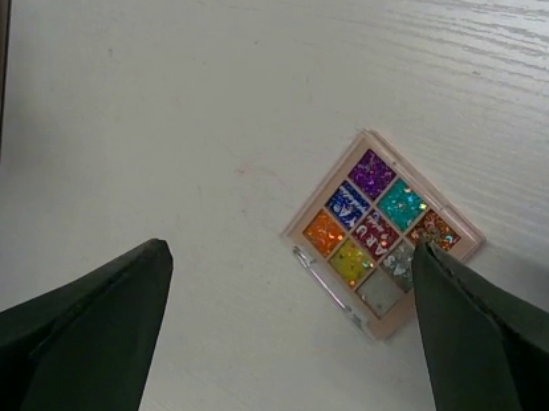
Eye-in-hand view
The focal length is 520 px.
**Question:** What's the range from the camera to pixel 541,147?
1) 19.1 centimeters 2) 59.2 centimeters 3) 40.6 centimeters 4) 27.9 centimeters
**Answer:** 1

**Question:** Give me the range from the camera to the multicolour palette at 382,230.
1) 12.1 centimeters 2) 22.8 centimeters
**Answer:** 2

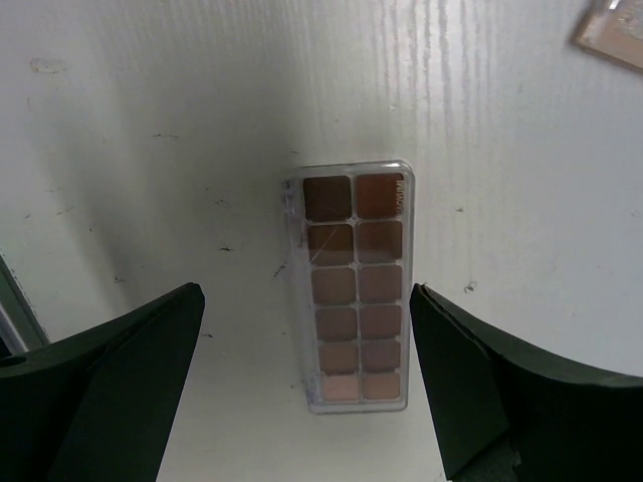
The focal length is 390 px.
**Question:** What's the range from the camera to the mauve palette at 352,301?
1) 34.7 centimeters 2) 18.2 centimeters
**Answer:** 2

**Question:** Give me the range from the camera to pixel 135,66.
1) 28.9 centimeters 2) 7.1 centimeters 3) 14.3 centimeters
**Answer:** 3

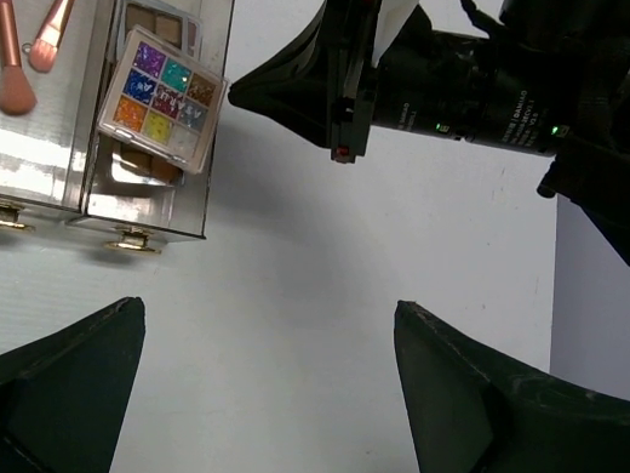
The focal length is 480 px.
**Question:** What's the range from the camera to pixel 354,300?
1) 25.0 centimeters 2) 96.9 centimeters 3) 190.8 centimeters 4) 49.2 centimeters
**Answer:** 4

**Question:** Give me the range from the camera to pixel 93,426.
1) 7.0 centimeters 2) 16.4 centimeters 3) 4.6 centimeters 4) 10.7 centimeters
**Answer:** 4

